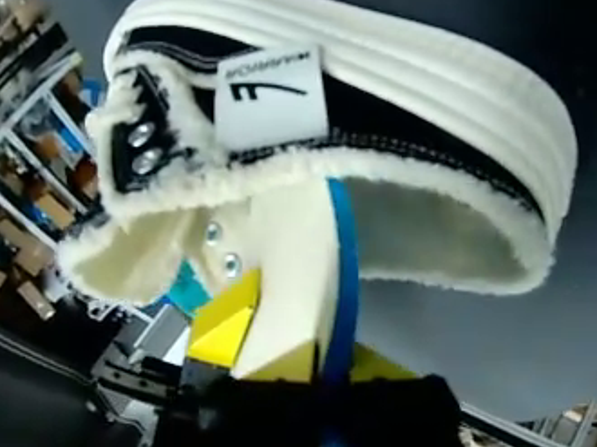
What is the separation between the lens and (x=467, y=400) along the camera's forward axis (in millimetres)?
588

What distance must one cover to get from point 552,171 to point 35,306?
422.7cm

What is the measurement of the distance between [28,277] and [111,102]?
12.739 ft

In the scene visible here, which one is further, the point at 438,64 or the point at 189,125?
the point at 189,125

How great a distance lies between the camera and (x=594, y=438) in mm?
1811

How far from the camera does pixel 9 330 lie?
10.514 feet

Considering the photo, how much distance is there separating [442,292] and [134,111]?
24.3 cm

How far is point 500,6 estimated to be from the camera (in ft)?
0.28

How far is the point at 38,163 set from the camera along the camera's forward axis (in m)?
2.40

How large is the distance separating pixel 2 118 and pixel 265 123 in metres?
2.97

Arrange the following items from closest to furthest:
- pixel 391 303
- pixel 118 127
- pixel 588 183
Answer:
pixel 588 183 → pixel 118 127 → pixel 391 303

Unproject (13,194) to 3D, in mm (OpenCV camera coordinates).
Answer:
(-2322, -185, 2439)

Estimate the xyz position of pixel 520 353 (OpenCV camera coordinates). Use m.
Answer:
(0.188, 0.116, 0.274)

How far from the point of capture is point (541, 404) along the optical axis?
34.9cm

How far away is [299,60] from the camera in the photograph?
11.0 cm

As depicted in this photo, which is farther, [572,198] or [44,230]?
[44,230]

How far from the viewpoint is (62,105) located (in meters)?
2.37

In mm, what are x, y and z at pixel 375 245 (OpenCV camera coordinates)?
(30, 9, 147)

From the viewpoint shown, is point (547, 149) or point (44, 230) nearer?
point (547, 149)

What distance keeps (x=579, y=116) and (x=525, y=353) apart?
24.8cm

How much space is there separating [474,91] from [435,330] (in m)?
0.32

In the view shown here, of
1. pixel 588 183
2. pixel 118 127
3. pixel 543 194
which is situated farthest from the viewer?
pixel 118 127

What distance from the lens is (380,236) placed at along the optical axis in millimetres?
144
